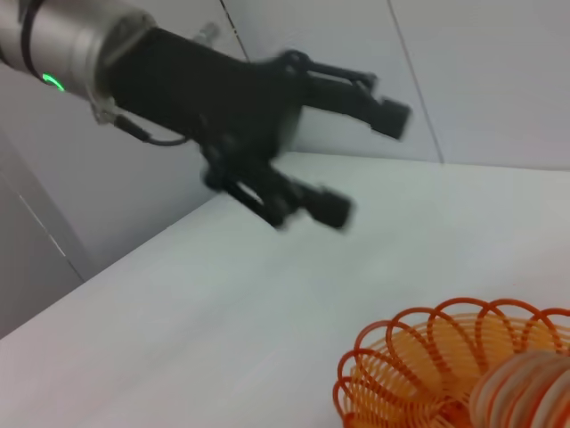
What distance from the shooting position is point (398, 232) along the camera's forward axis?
1.811 feet

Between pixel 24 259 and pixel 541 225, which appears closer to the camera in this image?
pixel 541 225

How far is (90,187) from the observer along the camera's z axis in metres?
0.848

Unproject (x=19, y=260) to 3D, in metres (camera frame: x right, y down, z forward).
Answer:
(-0.433, 0.073, 0.869)

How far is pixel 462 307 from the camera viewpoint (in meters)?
0.415

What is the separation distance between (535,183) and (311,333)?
0.840ft

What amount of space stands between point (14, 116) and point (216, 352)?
499 millimetres

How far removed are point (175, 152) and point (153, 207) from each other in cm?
10.0

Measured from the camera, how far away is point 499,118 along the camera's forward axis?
532 mm

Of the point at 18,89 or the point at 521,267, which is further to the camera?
the point at 18,89

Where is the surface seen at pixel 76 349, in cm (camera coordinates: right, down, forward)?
(-25.9, 16.2, 65.6)

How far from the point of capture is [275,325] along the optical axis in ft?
1.676

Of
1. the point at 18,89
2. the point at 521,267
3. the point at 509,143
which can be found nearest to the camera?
the point at 521,267

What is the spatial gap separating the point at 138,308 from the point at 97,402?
0.510 feet

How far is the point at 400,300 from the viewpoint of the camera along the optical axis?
45.8cm

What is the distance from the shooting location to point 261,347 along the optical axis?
491 mm

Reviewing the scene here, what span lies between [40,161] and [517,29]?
2.185 feet

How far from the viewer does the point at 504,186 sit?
536mm

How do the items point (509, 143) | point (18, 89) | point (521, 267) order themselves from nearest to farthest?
point (521, 267)
point (509, 143)
point (18, 89)

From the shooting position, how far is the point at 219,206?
87.5 cm

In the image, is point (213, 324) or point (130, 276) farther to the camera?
point (130, 276)

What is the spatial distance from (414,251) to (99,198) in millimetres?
548

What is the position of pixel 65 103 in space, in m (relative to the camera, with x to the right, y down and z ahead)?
(-0.333, -0.165, 0.805)
